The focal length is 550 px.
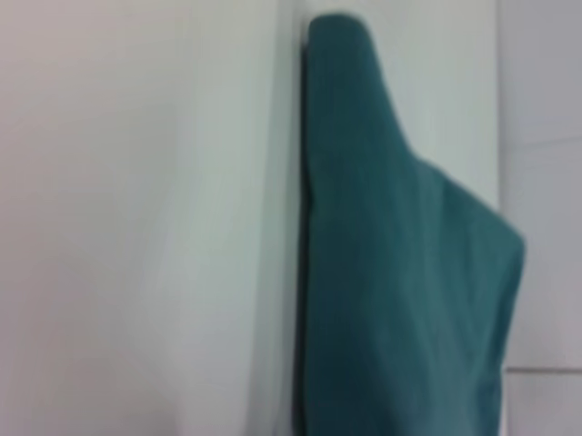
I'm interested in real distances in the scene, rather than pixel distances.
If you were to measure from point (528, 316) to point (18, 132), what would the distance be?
2.802 ft

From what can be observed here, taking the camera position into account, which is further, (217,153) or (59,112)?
(217,153)

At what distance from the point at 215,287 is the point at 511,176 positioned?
2.804ft

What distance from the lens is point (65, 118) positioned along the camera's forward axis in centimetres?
15.5

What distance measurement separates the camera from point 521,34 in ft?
3.404

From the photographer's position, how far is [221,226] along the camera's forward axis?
21.7 cm

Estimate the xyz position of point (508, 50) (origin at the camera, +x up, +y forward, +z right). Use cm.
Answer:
(32.0, 104.1, 41.7)

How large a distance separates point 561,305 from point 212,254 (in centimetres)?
77.5

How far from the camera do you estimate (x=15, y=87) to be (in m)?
0.143

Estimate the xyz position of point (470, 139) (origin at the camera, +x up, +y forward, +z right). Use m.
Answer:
(0.110, 0.743, 0.247)

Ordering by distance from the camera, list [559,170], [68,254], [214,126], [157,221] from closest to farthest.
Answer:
1. [68,254]
2. [157,221]
3. [214,126]
4. [559,170]

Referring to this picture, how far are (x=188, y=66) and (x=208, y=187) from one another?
0.148ft

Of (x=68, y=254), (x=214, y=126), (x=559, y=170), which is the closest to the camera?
(x=68, y=254)

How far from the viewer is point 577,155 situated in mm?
910

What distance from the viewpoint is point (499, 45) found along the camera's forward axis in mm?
1055

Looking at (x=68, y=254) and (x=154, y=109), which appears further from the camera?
(x=154, y=109)

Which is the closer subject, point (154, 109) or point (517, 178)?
point (154, 109)

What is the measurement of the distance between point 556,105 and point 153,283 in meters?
0.954

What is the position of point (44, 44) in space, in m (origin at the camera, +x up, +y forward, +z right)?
(0.048, 0.151, -0.065)

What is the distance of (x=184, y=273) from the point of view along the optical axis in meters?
0.196

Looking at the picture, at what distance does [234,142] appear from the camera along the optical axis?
230mm

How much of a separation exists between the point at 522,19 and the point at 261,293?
101.3 cm

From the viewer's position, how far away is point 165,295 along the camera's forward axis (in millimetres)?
186
